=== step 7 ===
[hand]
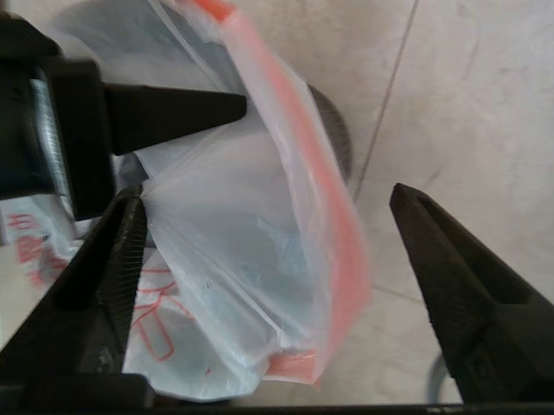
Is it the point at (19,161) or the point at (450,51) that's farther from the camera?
the point at (450,51)
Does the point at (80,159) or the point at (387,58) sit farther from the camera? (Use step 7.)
the point at (387,58)
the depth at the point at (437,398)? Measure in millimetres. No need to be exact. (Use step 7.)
479 millimeters
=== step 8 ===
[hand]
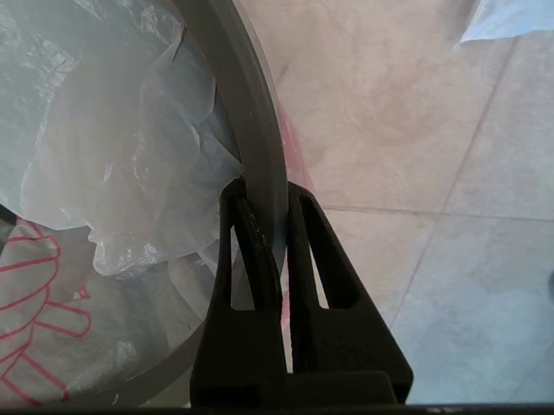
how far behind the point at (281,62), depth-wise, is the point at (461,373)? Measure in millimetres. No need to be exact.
307 millimeters
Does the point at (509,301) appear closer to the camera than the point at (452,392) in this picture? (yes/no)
yes
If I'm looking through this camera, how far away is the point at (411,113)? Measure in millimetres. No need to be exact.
413 millimeters
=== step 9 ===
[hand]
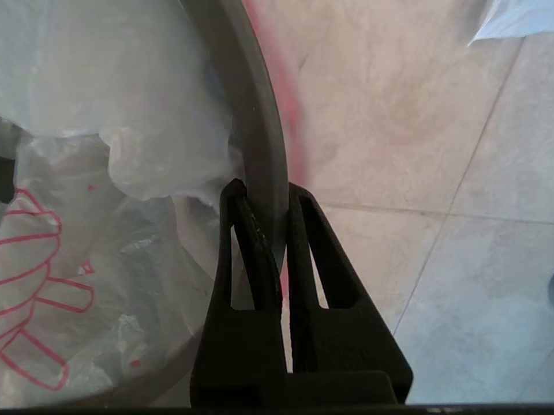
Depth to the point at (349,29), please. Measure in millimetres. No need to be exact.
356 millimeters
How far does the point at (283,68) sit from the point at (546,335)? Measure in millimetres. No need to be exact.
605 millimeters
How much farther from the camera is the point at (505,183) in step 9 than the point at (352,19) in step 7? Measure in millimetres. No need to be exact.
90 millimeters
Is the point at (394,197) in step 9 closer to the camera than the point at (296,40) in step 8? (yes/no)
no
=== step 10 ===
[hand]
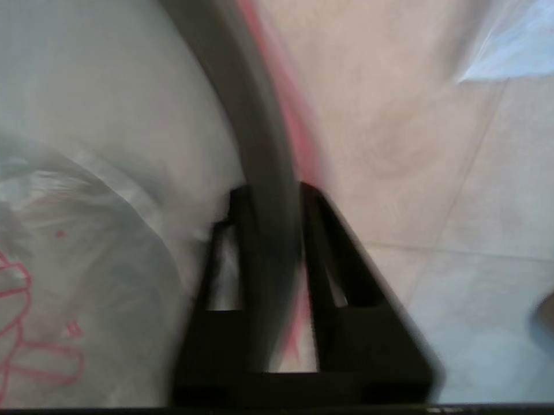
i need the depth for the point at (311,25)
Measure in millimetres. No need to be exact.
326 millimeters
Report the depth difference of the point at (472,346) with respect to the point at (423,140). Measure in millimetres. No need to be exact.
169 millimeters
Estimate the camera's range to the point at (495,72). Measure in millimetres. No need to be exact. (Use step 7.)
360 millimeters
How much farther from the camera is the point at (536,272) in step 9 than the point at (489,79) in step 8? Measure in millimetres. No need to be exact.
161 millimeters
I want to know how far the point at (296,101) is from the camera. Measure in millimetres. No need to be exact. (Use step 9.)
384 millimeters
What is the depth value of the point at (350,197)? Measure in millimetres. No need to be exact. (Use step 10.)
424 millimeters
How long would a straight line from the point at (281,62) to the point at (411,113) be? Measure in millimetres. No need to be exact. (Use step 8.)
154 millimeters
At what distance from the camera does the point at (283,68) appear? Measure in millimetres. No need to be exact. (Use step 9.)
366 millimeters
